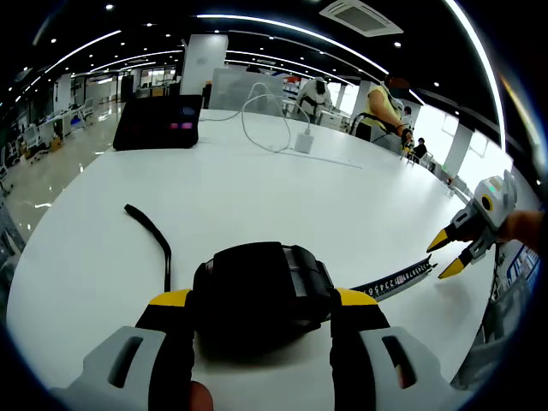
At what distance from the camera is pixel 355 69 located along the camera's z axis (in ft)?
13.29

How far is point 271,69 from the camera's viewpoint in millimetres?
5126

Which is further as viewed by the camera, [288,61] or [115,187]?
[288,61]

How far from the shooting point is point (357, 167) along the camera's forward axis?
539 millimetres

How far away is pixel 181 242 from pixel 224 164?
0.21 m

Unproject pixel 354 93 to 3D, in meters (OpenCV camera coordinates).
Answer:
(3.024, -3.990, 4.935)

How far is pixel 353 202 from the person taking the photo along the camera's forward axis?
33.3 cm

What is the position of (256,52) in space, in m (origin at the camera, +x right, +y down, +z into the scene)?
(-0.417, -5.142, 4.390)

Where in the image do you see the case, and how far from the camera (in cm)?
[262, 291], 7.2 cm

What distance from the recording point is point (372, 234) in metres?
0.26

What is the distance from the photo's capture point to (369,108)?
120.9 centimetres

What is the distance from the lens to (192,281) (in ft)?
0.50

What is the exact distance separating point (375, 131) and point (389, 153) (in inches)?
10.70

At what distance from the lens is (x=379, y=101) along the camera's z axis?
1.09m

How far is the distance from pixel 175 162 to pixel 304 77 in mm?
6891

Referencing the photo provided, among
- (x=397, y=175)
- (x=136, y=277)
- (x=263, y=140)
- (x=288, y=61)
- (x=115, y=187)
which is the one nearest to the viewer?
(x=136, y=277)

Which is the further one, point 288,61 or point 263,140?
point 288,61

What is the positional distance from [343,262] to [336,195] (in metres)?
0.17
